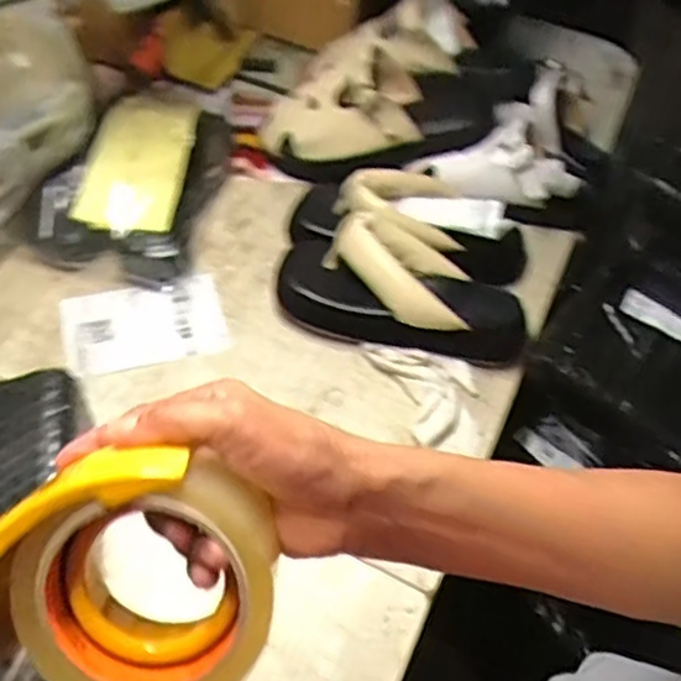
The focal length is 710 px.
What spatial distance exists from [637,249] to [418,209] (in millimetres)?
215

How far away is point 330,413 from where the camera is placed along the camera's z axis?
66.0 cm

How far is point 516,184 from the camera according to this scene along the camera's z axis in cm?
78.3

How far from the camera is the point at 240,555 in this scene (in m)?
0.276

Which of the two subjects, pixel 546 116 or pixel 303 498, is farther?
pixel 546 116

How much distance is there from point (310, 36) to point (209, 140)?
0.781 feet

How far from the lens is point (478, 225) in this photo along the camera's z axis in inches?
28.31

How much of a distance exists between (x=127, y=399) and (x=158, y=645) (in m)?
0.382

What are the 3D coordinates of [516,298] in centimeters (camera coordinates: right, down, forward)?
(17.5, -4.2, 71.1)

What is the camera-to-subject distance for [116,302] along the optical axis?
27.74 inches

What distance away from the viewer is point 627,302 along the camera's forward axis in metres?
0.723

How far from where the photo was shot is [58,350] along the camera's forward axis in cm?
66.3

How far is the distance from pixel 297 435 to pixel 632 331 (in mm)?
530

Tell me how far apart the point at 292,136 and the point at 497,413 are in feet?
1.277

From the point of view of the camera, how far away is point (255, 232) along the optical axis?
0.791 m

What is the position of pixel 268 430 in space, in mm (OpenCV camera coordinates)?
(-29, 36, 286)

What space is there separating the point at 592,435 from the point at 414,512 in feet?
1.456

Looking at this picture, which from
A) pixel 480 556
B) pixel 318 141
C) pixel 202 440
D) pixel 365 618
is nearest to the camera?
pixel 202 440

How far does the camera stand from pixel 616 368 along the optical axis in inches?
28.31

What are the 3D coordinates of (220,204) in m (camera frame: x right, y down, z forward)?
(-0.135, -0.153, 0.801)

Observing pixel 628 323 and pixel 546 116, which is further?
pixel 546 116

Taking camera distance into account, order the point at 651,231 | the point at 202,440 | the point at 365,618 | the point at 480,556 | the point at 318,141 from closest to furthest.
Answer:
the point at 202,440, the point at 480,556, the point at 365,618, the point at 651,231, the point at 318,141

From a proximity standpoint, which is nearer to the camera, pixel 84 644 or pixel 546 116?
pixel 84 644
